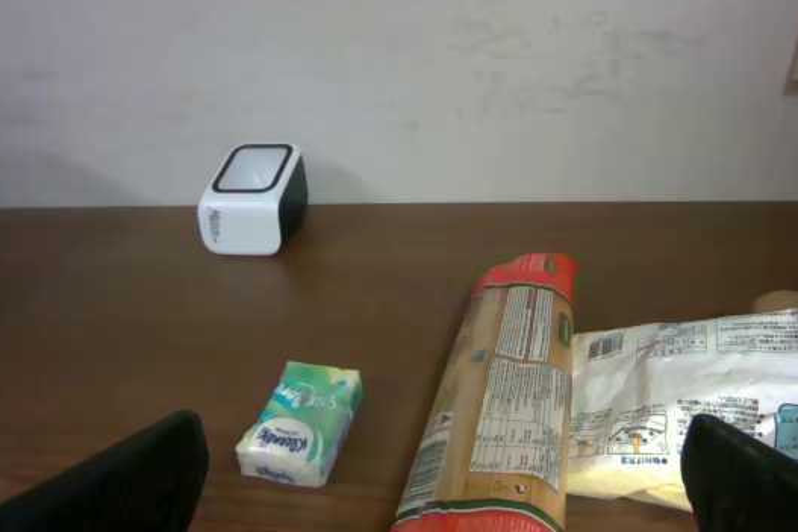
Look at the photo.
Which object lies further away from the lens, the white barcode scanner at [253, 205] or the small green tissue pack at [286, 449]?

white barcode scanner

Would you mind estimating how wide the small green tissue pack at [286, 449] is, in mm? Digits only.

50

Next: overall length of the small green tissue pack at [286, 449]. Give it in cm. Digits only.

7.4

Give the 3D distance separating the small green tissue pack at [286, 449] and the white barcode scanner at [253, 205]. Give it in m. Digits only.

0.297

